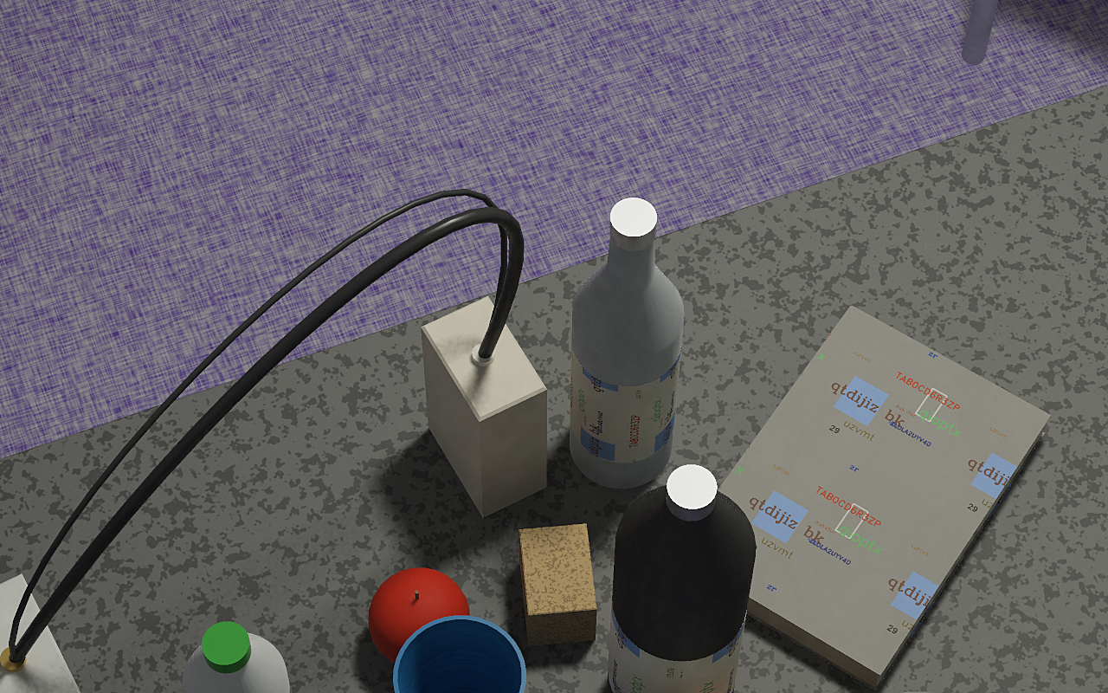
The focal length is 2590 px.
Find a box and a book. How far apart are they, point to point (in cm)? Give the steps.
Box: at (557, 585), depth ≈ 179.7 cm
Book: at (873, 491), depth ≈ 186.3 cm
Difference in the image plane ≈ 23.6 cm
Depth difference = 186.3 − 179.7 = 6.6 cm
Straight-line distance = √(difference in the image plane² + depth difference²) = √(23.6² + 6.6²) = 24.5 cm
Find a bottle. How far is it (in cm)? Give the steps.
Location: (625, 358)
Opposite edges: (571, 341), (681, 344)
Span in pixels = √((681 − 571)² + (344 − 341)²) = 110 px
Real span ≈ 7.5 cm
Depth = focal length × real span ÷ span in pixels = 2590 × 7.5 ÷ 110 = 176.6 cm
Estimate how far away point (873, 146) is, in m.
3.039
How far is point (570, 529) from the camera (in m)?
1.819
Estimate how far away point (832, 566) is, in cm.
183.2
